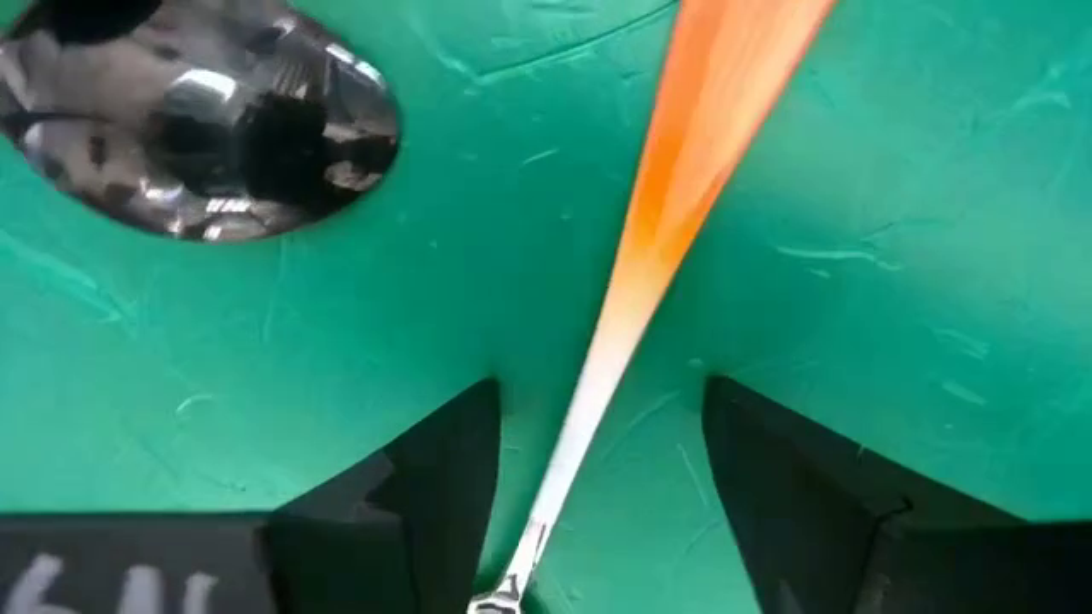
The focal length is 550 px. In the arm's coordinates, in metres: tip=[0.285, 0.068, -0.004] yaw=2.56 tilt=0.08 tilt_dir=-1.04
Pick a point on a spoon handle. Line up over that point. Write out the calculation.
Spoon handle: at (656, 239)
Spot straight below the gripper: (606, 403)
Offset right in the image ≈ 0.008 m
Offset up in the image ≈ 0.033 m
Image right, in the arm's axes = (cos(yaw), sin(yaw)) = (cos(2.56), sin(2.56)) = (-0.836, 0.549)
Image up, in the arm's axes = (-sin(yaw), cos(yaw)) = (-0.549, -0.836)
Move = offset right × image right + offset up × image up = 0.008 × (-0.836, 0.549) + 0.033 × (-0.549, -0.836) = (-0.025, -0.023) m
New position = tip + move = (0.285, 0.068) + (-0.025, -0.023) = (0.260, 0.045) m
Length of the move = √((-0.025)² + (-0.023)²) = 0.034 m
Already lined up (within 0.02 m)? 0.034 ≥ 0.02, so no
